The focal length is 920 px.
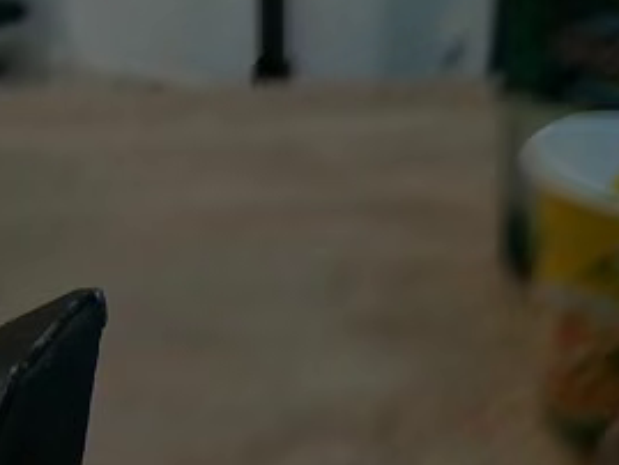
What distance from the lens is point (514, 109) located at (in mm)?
431

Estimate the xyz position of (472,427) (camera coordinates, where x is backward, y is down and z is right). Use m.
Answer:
(-0.315, 0.067, 0.057)

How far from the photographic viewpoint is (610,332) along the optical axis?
1.031 ft

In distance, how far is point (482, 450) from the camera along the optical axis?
0.30m

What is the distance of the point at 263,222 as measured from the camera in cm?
46.2

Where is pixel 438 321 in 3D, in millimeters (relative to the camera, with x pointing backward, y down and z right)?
(-379, 37, 54)

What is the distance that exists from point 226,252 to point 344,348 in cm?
9.7

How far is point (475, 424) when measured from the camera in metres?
0.32

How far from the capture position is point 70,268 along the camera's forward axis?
41.2 cm

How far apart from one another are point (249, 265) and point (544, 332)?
14.1 cm

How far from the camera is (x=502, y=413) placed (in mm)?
323

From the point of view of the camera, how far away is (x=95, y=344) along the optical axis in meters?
0.10

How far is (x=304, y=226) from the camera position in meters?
0.46

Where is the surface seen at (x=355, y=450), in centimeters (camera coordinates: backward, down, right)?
(-30.1, 7.1, 1.6)
